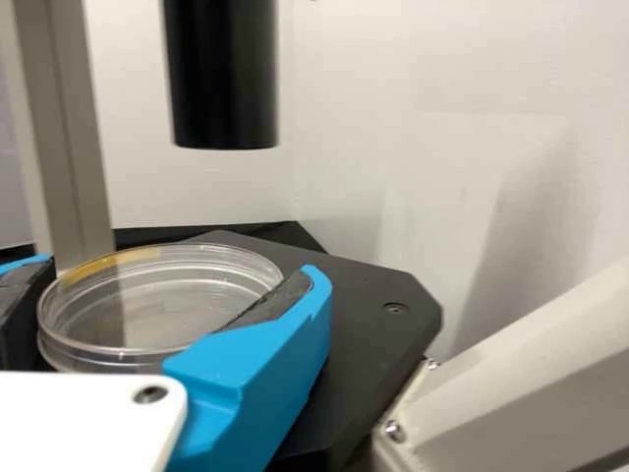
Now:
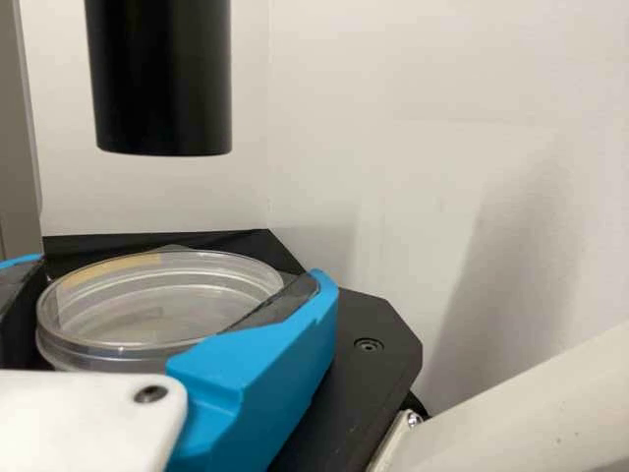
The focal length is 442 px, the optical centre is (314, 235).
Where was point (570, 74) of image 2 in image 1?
[580, 67]
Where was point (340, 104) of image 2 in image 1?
[366, 98]
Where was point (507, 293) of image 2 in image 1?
[526, 268]
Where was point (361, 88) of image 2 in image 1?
[385, 83]
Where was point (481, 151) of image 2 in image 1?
[500, 139]
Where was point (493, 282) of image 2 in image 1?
[514, 259]
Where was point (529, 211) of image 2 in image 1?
[545, 193]
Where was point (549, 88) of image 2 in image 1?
[562, 79]
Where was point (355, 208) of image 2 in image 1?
[381, 197]
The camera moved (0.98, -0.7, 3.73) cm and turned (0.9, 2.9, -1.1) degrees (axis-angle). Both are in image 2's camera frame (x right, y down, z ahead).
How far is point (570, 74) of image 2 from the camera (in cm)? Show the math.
In image 1: (580, 67)
Lens distortion: small
Corrected for the turn = (580, 67) rotated by (-0.9, -2.9, 1.1) degrees = (552, 84)
Parallax in x = 552 - 570 = -18 px
Pixels from centre = 552 - 314 = 238 px
Depth = (focal length × move right - pixels from centre × move ahead) / parallax = (442 × 0.98 - 238 × 3.73) / (-18) = (433.16 - 887.74) / (-18) = -454.58 / (-18) = 25.3 cm
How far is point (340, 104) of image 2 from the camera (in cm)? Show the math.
In image 1: (366, 98)
Lens distortion: small
Corrected for the turn = (366, 98) rotated by (-0.9, -2.9, 1.1) degrees = (346, 107)
Parallax in x = 346 - 340 = 6 px, too small to triangulate
Depth ≈ 58.6 cm
